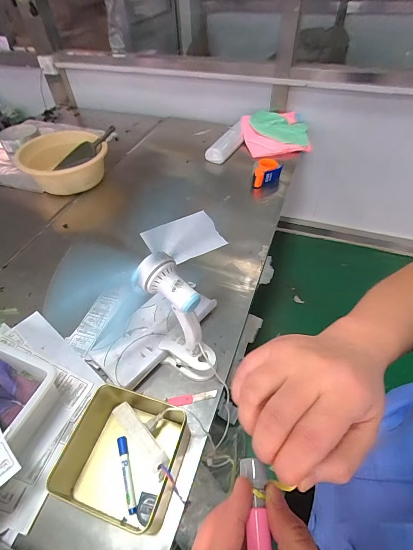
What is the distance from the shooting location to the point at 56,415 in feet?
2.128

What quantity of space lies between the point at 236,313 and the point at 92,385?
0.403 meters

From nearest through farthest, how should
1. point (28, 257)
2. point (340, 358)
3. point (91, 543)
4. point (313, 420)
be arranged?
point (313, 420), point (340, 358), point (91, 543), point (28, 257)

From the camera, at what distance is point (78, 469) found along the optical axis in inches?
22.73

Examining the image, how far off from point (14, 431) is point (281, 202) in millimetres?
1043

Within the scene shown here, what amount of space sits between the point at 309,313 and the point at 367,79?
1.138 m

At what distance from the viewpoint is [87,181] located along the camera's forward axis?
4.148 feet

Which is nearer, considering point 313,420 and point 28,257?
point 313,420

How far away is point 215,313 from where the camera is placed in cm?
81.8

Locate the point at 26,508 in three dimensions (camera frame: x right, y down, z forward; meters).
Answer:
(-0.331, 0.431, 0.543)

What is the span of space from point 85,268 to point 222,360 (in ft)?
1.942

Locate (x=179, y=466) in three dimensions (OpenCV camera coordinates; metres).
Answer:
(-0.054, 0.378, 0.582)

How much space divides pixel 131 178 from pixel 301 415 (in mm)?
1426

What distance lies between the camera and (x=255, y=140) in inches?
58.56

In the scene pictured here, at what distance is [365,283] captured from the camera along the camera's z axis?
5.662ft

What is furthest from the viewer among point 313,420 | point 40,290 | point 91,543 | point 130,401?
point 40,290

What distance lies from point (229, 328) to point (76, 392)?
39.8cm

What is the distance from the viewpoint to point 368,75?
4.260 feet

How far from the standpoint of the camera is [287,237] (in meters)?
1.954

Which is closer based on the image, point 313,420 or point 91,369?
point 313,420

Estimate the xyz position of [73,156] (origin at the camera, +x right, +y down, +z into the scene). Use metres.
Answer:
(-0.629, -0.561, 1.400)

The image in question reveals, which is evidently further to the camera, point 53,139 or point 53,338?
point 53,139

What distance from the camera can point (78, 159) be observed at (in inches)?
55.44
